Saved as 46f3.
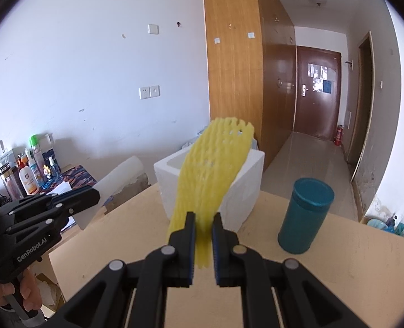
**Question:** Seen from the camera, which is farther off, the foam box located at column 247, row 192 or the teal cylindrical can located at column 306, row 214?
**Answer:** the foam box

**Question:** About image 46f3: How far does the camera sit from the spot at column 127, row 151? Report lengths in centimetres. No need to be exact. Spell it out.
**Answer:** one hundred eleven centimetres

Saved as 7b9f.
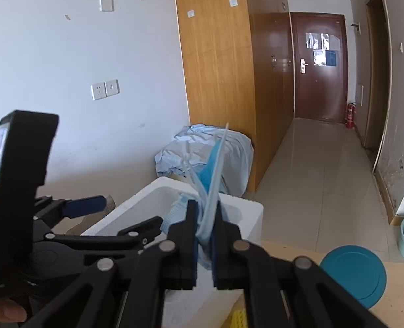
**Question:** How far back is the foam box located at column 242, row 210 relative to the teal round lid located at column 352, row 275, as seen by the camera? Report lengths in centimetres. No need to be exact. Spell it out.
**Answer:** nine centimetres

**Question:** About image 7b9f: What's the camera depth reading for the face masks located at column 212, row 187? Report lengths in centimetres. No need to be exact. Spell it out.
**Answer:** eleven centimetres

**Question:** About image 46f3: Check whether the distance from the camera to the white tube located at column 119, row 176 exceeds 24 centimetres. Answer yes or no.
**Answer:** no

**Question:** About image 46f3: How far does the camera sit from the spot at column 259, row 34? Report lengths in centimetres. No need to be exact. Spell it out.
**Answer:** one hundred eleven centimetres

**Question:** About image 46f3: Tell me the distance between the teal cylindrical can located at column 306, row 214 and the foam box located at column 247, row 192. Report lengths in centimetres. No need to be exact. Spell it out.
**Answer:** twelve centimetres

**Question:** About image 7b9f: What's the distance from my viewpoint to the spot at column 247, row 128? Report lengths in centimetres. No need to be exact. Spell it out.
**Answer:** one hundred forty-seven centimetres

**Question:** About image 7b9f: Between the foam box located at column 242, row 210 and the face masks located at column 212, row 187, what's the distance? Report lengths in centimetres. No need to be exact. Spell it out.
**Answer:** thirteen centimetres

